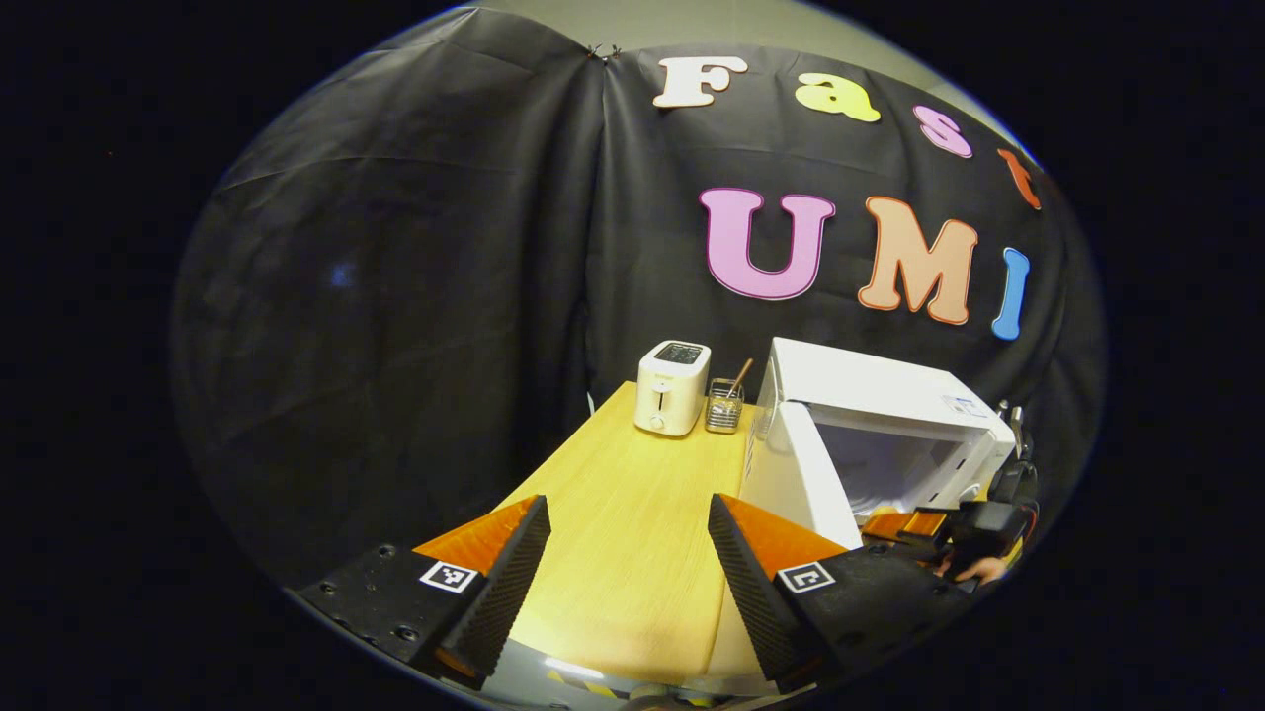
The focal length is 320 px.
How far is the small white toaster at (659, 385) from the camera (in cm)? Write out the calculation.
True span ≈ 12.7 cm
Edges: (636, 382), (703, 393)
Apparent span = sqrt((703 - 636)^2 + (393 - 382)^2) = 68 px
Depth = focal length * true span / apparent span = 320 * 12.7 / 68 = 59.8 cm
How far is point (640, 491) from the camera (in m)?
0.457
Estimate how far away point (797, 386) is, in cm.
33.7
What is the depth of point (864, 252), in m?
0.544
